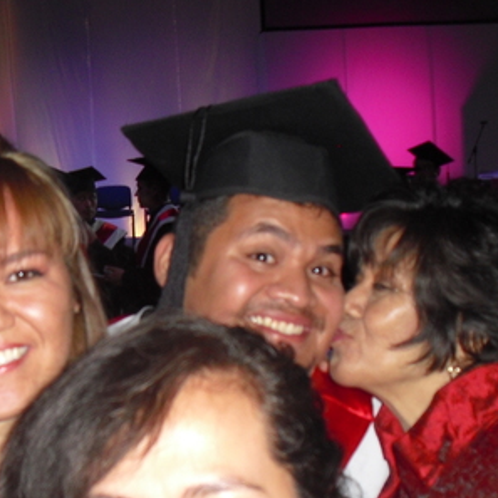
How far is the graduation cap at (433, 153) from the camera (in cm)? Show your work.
Opposite edges: (408, 150), (453, 159)
True span ≈ 33.3 cm
Apparent span = √((453 − 408)² + (159 − 150)²) = 46 px
Focal length ≈ 1110 px
Depth = focal length × true span ÷ apparent span = 1110 × 33.3 ÷ 46 = 803.5 cm
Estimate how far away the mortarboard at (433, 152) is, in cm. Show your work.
Opposite edges: (408, 150), (453, 159)
True span ≈ 33.3 cm
Apparent span = √((453 − 408)² + (159 − 150)²) = 46 px
Depth = focal length × true span ÷ apparent span = 1110 × 33.3 ÷ 46 = 803.5 cm
